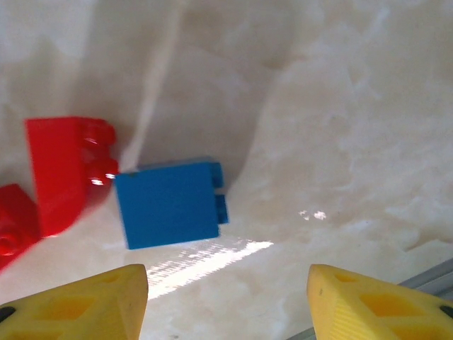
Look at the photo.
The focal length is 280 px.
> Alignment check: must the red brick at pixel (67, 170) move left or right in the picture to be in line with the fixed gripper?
right
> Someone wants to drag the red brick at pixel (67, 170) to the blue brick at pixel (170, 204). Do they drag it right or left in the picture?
right
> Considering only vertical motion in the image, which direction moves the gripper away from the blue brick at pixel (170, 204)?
down
